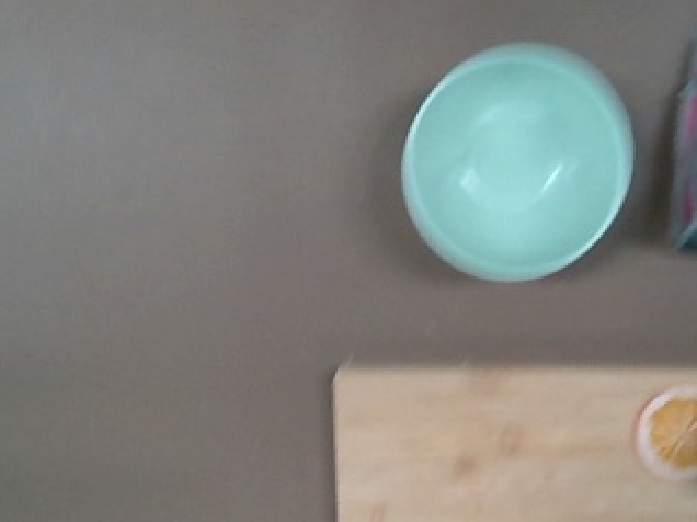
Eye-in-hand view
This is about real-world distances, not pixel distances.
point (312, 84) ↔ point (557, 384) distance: 23.4 centimeters.
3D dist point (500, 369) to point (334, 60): 21.1 centimeters.
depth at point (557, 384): 50.7 centimeters.
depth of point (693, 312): 50.6 centimeters.
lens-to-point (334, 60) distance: 52.1 centimeters.
